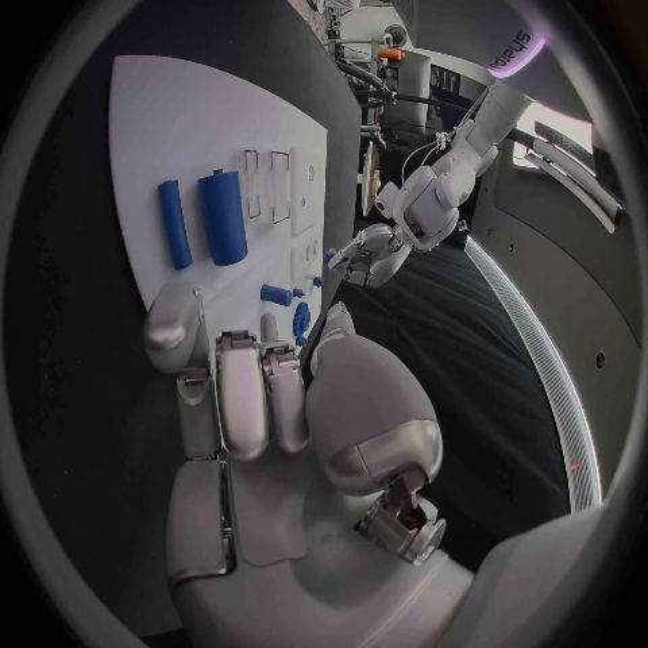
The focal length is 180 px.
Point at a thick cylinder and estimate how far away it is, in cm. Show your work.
Pixel: (219, 195)
Opposite edges: (217, 171), (228, 265)
Size in pixels = √((228 - 217)² + (265 - 171)²) = 95 px
Actual size ≈ 5.8 cm
Depth = focal length · actual size / size in pixels = 180 · 5.8 / 95 = 11.0 cm
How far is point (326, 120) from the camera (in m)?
0.29
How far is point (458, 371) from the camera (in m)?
0.85
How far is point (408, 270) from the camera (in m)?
1.65
